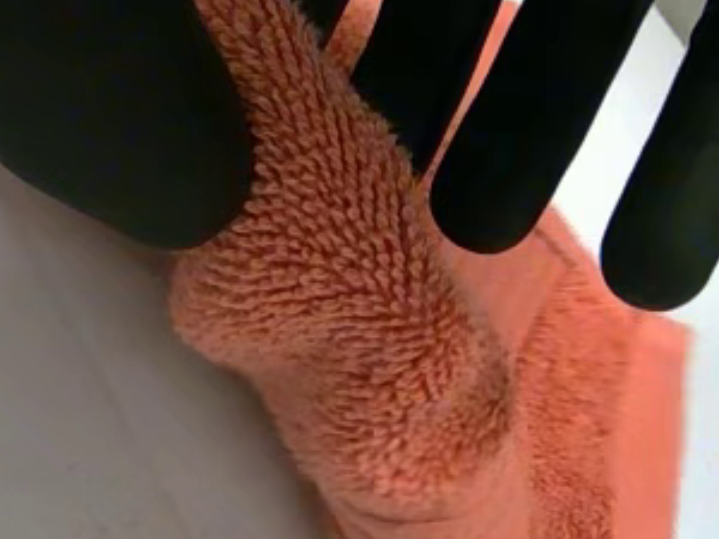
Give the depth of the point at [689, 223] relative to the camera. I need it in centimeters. The camera is 11.7 cm from the point at [689, 223].
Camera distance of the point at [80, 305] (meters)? I'd say 0.173 m.
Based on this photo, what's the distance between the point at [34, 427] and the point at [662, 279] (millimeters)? About 100 mm.
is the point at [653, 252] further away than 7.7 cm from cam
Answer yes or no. Yes
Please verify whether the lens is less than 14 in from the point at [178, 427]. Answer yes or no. Yes
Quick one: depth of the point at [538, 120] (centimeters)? Estimated at 12.9 cm.
